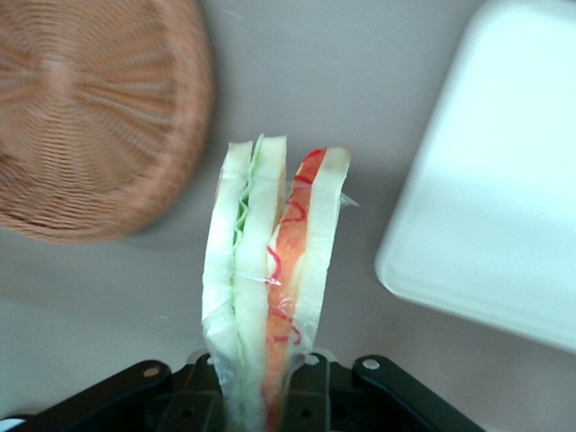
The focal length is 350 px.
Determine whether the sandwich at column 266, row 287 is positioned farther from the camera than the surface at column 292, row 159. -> No.
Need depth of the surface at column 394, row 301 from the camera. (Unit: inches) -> 14.1
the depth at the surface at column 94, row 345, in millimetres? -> 437
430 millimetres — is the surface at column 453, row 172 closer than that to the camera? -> Yes.
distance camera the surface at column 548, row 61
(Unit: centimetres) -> 26.7
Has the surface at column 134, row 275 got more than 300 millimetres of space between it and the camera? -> Yes.
